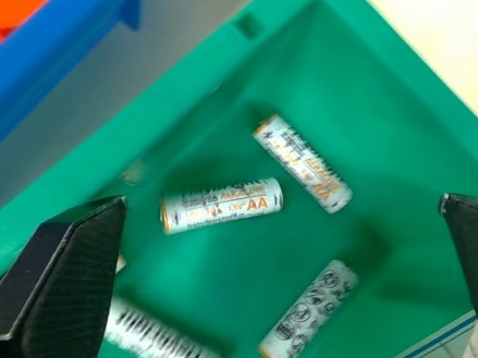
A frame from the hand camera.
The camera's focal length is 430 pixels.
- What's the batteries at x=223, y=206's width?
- 1.4 cm
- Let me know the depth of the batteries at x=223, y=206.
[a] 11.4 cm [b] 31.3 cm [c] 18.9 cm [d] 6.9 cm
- [c]
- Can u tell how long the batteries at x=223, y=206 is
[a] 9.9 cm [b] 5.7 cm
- [b]
